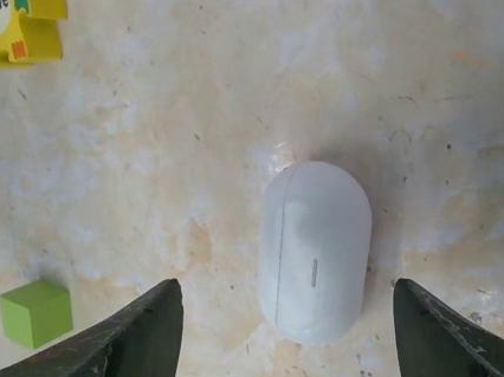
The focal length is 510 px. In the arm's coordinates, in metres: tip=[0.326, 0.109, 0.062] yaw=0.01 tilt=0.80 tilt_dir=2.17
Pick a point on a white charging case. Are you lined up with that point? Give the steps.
White charging case: pixel (317, 209)
Spot straight below the gripper: (325, 266)
Gap right in the picture ≈ -0.004 m
Gap up in the picture ≈ 0.019 m
Picture right, in the arm's axes = (cos(yaw), sin(yaw)) = (cos(0.01), sin(0.01)) = (1.000, 0.010)
Picture up, in the arm's axes = (-sin(yaw), cos(yaw)) = (-0.010, 1.000)
Move = gap right · picture right + gap up · picture up = -0.004 · (1.000, 0.010) + 0.019 · (-0.010, 1.000) = (-0.004, 0.019) m
Goal = tip + move = (0.326, 0.109) + (-0.004, 0.019) = (0.322, 0.128) m
Distance to move = √((-0.004)² + 0.019²) = 0.019 m
Lined up (within 0.02 m)? 0.019 < 0.02, so yes
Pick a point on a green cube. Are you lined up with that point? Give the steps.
Green cube: pixel (34, 306)
Spot straight below the gripper: (325, 266)
Gap right in the picture ≈ -0.169 m
Gap up in the picture ≈ -0.051 m
Picture right, in the arm's axes = (cos(yaw), sin(yaw)) = (cos(0.01), sin(0.01)) = (1.000, 0.010)
Picture up, in the arm's axes = (-sin(yaw), cos(yaw)) = (-0.010, 1.000)
Move = gap right · picture right + gap up · picture up = -0.169 · (1.000, 0.010) + (-0.051) · (-0.010, 1.000) = (-0.168, -0.053) m
Goal = tip + move = (0.326, 0.109) + (-0.168, -0.053) = (0.158, 0.056) m
Distance to move = √((-0.168)² + (-0.053)²) = 0.176 m
Lined up (within 0.02 m)? 0.176 ≥ 0.02, so no
